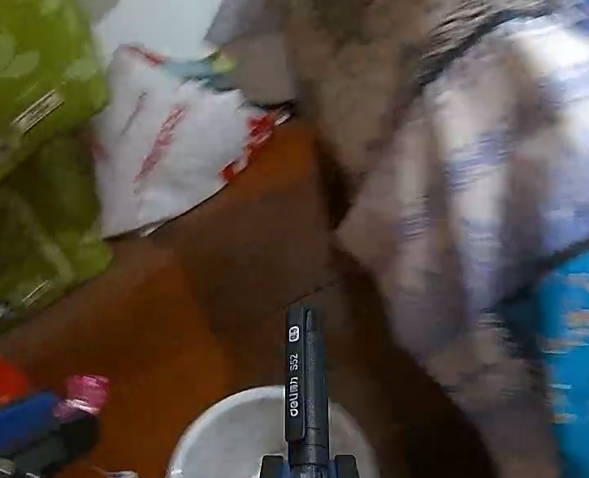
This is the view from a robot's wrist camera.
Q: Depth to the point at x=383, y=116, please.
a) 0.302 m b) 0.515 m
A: a) 0.302 m
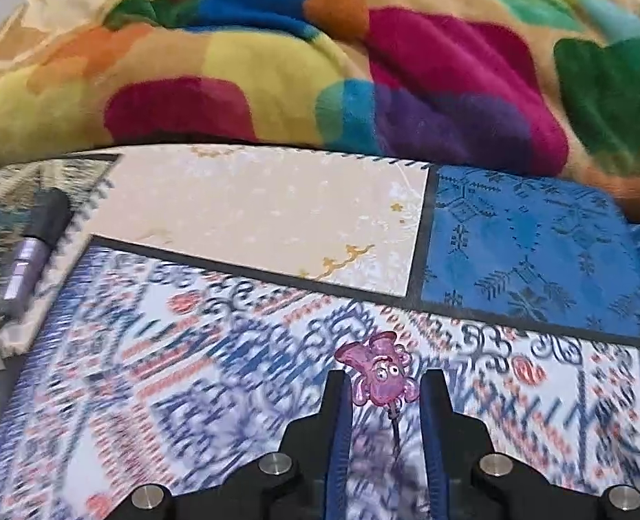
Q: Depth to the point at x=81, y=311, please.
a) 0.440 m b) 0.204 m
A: b) 0.204 m
